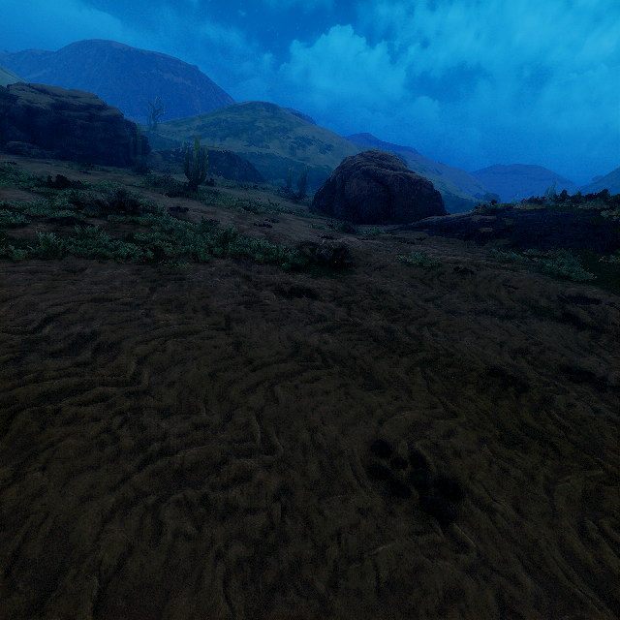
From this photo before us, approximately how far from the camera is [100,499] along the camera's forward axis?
186cm

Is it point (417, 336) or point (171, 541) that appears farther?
point (417, 336)

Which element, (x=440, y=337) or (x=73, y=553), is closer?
(x=73, y=553)

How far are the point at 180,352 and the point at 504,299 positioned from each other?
6.47 metres

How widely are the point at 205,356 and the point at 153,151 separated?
1637 inches

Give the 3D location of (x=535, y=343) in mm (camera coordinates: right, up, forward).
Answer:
(3780, -561, 5203)

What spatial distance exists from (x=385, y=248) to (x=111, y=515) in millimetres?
9844

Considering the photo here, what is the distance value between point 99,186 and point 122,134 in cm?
1768

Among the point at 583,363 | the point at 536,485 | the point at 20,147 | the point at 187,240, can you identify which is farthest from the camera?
the point at 20,147

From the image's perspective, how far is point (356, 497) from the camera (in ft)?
7.09

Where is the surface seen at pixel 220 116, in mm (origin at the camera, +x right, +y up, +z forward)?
(-21770, 46953, 75312)

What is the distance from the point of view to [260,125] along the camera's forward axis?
71.2 meters

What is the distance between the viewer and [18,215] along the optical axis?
266 inches

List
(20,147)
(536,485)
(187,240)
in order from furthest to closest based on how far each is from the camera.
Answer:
1. (20,147)
2. (187,240)
3. (536,485)

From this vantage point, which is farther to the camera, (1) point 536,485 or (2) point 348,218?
(2) point 348,218

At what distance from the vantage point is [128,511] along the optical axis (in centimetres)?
183

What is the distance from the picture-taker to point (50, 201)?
8.89m

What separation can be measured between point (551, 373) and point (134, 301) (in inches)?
234

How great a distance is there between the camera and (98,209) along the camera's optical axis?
8727mm

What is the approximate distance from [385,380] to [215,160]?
39142 mm

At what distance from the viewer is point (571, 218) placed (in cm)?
1078

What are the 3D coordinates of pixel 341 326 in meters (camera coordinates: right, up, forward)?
(0.48, -0.26, 4.71)

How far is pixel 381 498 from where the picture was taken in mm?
2217
